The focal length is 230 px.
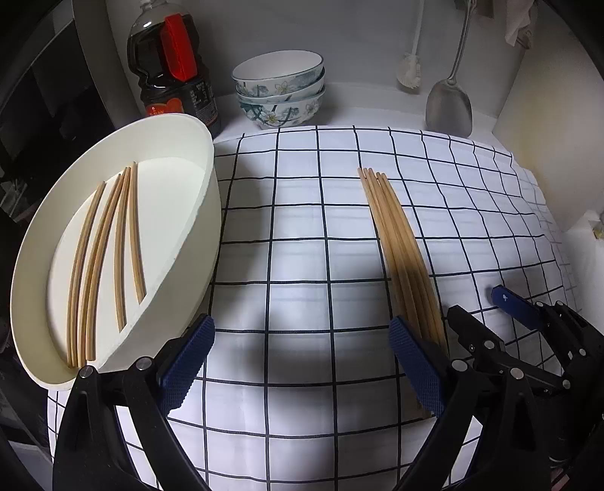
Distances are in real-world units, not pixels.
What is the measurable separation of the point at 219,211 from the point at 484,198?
1.009ft

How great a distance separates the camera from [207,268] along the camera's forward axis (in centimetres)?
15.3

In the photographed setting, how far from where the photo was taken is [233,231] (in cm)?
20.5

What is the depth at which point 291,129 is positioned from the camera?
26.0 cm

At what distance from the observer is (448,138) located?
0.810ft

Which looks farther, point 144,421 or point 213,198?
point 213,198

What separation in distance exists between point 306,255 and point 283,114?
0.174 metres

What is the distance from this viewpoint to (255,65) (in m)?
0.232

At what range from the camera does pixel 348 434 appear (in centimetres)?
12.0

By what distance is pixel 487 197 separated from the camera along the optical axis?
0.742 ft

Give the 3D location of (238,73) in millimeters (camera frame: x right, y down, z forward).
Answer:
(-79, -221, 215)

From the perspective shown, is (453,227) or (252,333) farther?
(453,227)

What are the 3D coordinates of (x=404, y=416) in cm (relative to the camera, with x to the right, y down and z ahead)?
(7.4, 11.8, 12.4)

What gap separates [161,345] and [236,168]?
0.196m

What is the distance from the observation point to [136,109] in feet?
0.906

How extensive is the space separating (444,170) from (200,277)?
0.295 meters

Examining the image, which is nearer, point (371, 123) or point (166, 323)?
point (166, 323)

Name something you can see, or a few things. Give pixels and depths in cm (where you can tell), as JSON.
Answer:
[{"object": "white dish", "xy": [211, 196]}, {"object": "brush", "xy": [410, 72], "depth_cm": 25.6}, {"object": "hanging metal spatula", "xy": [449, 106], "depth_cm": 23.6}, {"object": "dark sauce bottle", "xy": [174, 72], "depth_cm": 18.3}]
